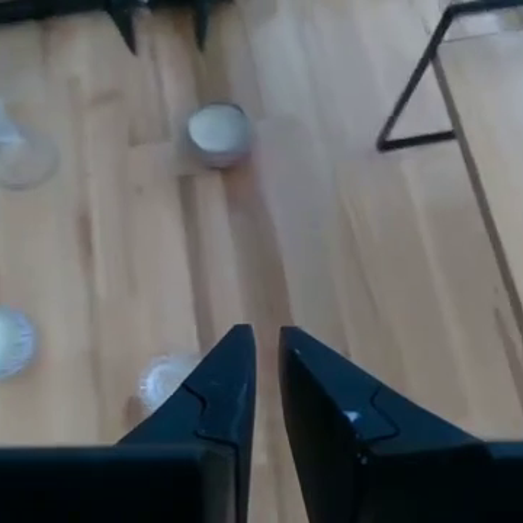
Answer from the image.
**Question:** gripper aperture needed for the tealight cup near (217, 132)?
A: 6.2 cm B: 3.6 cm
**Answer:** A

